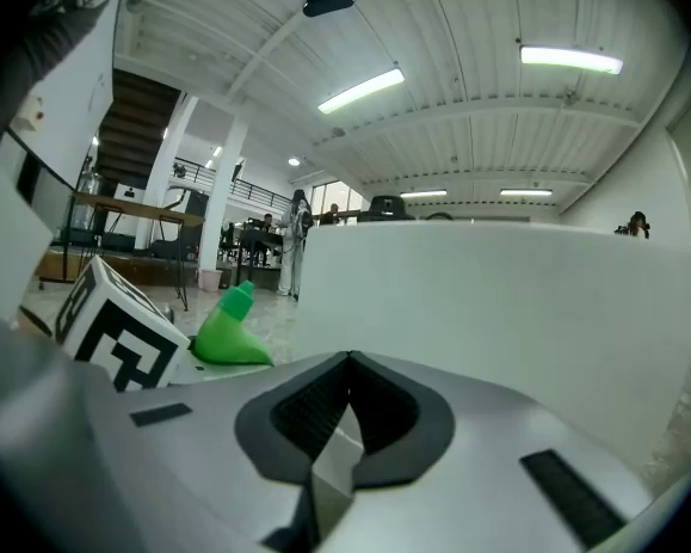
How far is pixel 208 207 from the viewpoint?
6.892ft

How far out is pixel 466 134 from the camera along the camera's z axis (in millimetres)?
2155

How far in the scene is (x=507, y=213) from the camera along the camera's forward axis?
374.5 centimetres

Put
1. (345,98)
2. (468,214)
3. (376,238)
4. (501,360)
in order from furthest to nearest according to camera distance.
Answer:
(468,214)
(345,98)
(376,238)
(501,360)

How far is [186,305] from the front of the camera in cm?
123.1

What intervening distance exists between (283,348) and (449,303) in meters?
1.035

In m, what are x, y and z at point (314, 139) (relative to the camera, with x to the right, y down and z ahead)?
(-0.637, -2.754, 3.039)

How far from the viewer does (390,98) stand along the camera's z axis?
1843 mm

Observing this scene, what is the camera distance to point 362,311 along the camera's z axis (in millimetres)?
273

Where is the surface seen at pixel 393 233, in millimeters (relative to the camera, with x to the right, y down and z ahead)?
(67, -60, 243)

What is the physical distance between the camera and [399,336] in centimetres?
23.8

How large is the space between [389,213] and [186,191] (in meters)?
2.953

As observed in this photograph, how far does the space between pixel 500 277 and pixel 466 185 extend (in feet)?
16.039

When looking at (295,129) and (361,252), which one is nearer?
(361,252)

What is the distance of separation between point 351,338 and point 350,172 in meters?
4.893

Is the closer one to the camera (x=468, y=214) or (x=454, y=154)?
(x=454, y=154)

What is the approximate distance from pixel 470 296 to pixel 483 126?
11.508ft

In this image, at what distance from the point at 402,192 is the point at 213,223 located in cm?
441.0

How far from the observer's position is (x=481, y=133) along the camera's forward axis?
6.553 ft

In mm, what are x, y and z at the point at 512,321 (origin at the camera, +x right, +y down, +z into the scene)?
(186, 54, 156)

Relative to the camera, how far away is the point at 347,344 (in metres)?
0.288

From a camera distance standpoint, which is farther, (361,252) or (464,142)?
(464,142)

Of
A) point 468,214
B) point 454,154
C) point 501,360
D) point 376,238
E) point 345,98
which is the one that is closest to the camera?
point 501,360
